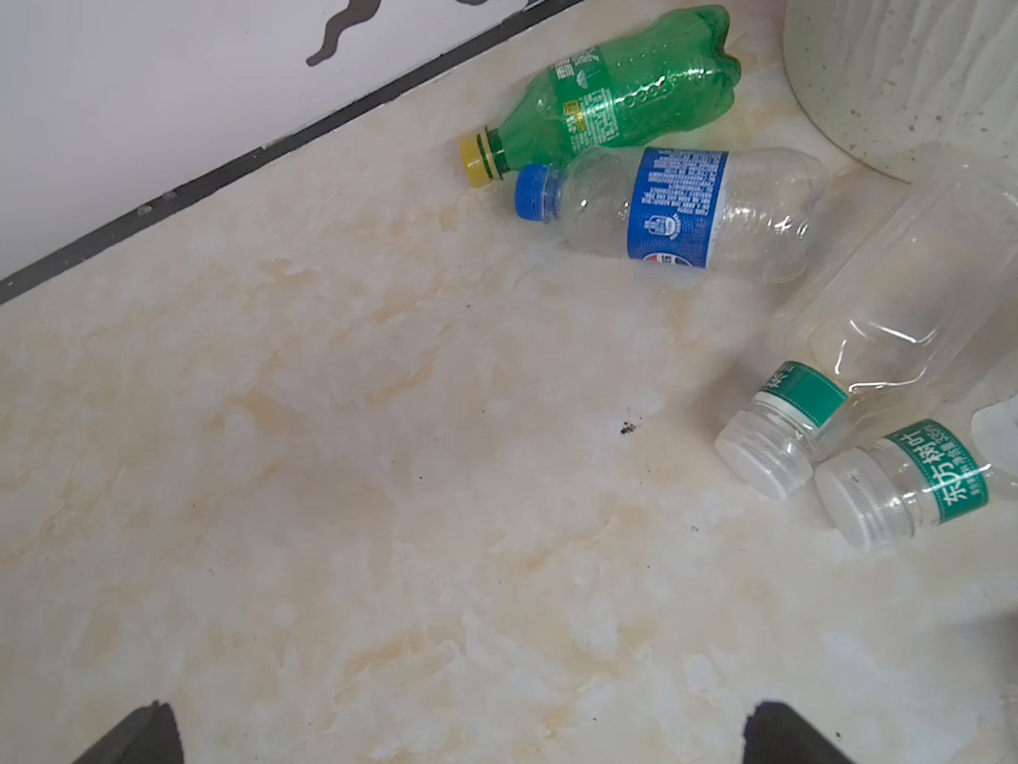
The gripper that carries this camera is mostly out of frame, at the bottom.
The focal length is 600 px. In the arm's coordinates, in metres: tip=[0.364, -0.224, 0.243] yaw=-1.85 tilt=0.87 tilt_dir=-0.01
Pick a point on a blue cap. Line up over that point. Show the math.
Blue cap: at (536, 181)
Spot straight below the gripper: (588, 676)
Error right in the picture ≈ -0.003 m
Error up in the picture ≈ 0.248 m
Picture right, in the arm's axes = (cos(yaw), sin(yaw)) = (cos(-1.85), sin(-1.85)) = (-0.276, -0.961)
Picture up, in the arm's axes = (-sin(yaw), cos(yaw)) = (0.961, -0.276)
Move = error right × picture right + error up × picture up = -0.003 × (-0.276, -0.961) + 0.248 × (0.961, -0.276) = (0.239, -0.066) m
Goal = tip + move = (0.364, -0.224) + (0.239, -0.066) = (0.603, -0.290) m
Length of the move = √(0.239² + (-0.066)²) = 0.248 m
Already lined up (within 0.02 m)? 0.248 ≥ 0.02, so no
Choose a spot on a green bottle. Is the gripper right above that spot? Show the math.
Green bottle: at (650, 83)
Spot straight below the gripper: (588, 676)
Error right in the picture ≈ 0.064 m
Error up in the picture ≈ 0.287 m
Picture right, in the arm's axes = (cos(yaw), sin(yaw)) = (cos(-1.85), sin(-1.85)) = (-0.276, -0.961)
Picture up, in the arm's axes = (-sin(yaw), cos(yaw)) = (0.961, -0.276)
Move = error right × picture right + error up × picture up = 0.064 × (-0.276, -0.961) + 0.287 × (0.961, -0.276) = (0.258, -0.141) m
Goal = tip + move = (0.364, -0.224) + (0.258, -0.141) = (0.622, -0.365) m
Length of the move = √(0.258² + (-0.141)²) = 0.294 m
Lined up (within 0.02 m)? 0.294 ≥ 0.02, so no
